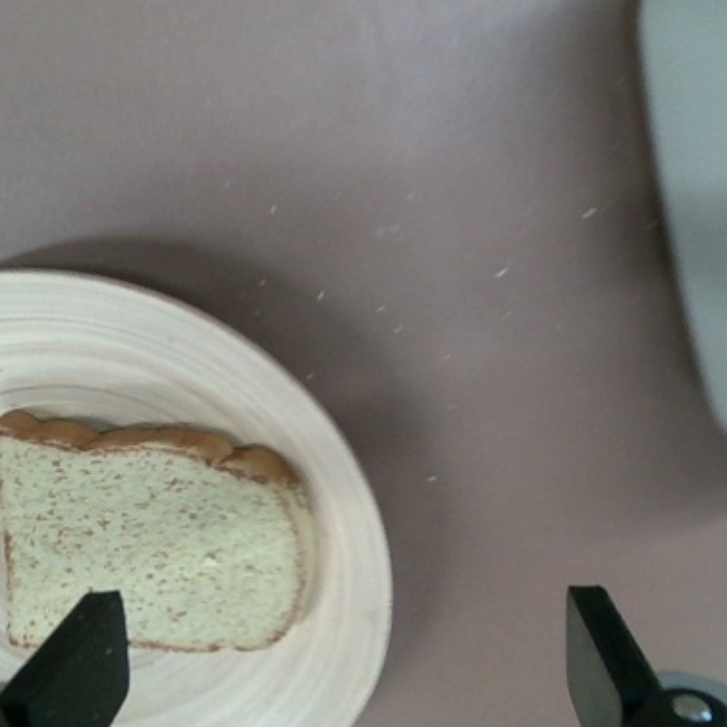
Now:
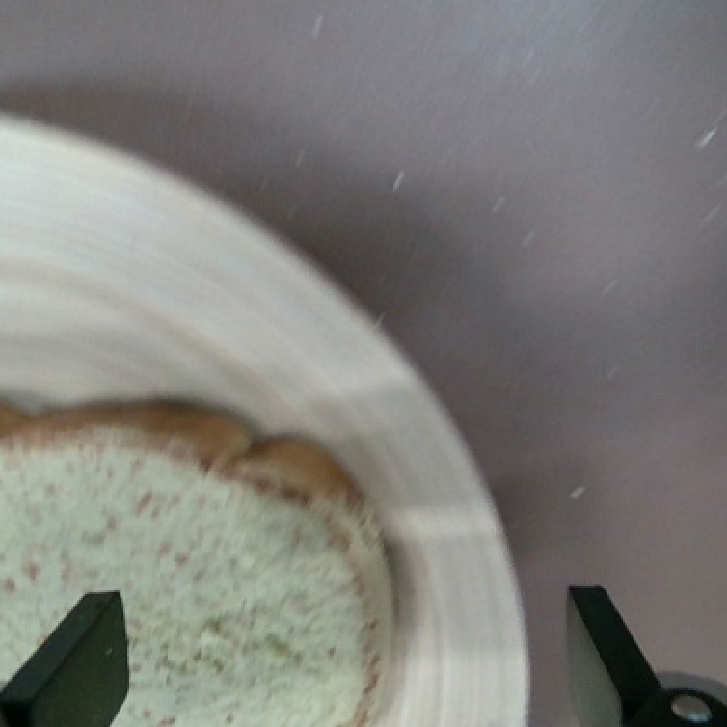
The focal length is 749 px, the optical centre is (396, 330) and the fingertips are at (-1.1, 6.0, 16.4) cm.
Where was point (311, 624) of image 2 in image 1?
[268, 553]
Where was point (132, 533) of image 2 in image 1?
[164, 501]
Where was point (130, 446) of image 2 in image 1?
[165, 453]
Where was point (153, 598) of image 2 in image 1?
[175, 539]
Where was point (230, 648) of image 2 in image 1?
[220, 568]
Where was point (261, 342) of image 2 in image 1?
[240, 395]
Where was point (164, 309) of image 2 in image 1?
[186, 375]
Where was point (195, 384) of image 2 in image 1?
[202, 415]
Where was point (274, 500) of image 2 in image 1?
[246, 482]
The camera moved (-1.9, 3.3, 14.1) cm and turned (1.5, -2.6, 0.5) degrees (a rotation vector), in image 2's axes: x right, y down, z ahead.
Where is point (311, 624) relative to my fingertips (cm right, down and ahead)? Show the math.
Match in image 1: (268, 553)
Lens distortion: small
Without the rotation = (268, 553) rotated by (-1.5, 2.6, -0.5) degrees = (304, 574)
Shift in y = 574 - 624 = -50 px
Pixels from centre = 574 - 330 = 244 px
Depth = (focal length * move down - pixels from centre * move ahead) / shift = (749 * 3.3 - 244 * 14.1) / (-50) = (2471.7 - 3440.4) / (-50) = -968.7 / (-50) = 19.4 cm
Right of the camera = (x - centre x) * depth / focal length = (311 - 396) * 19.4 / 749 = -2.2 cm
Down from the camera = (y - centre y) * depth / focal length = (624 - 330) * 19.4 / 749 = 7.6 cm
From the fingertips = (right, down, depth) - fingertips = (-2.2, 7.6, 19.4) - (-1.1, 6.0, 16.4) = (-1.1, 1.6, 3.0) cm
Between the fingers? no
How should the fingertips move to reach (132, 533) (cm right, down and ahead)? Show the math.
Match in image 1: (164, 501)
Lens distortion: small
Without the rotation = (164, 501) rotated by (-1.5, 2.6, -0.5) degrees = (201, 521)
Shift in x = 201 - 132 = 69 px
Pixels from centre = 201 - 396 = -195 px
Depth = (focal length * move right - pixels from centre * move ahead) / shift = (749 * (-1.9) - (-195) * 14.1) / 69 = (-1423.1 - (-2749.5)) / 69 = 1326.4 / 69 = 19.2 cm
Right of the camera = (x - centre x) * depth / focal length = (132 - 396) * 19.2 / 749 = -6.8 cm
Down from the camera = (y - centre y) * depth / focal length = (533 - 330) * 19.2 / 749 = 5.2 cm
From the fingertips = (right, down, depth) - fingertips = (-6.8, 5.2, 19.2) - (-1.1, 6.0, 16.4) = (-5.7, -0.8, 2.8) cm
Between the fingers? no
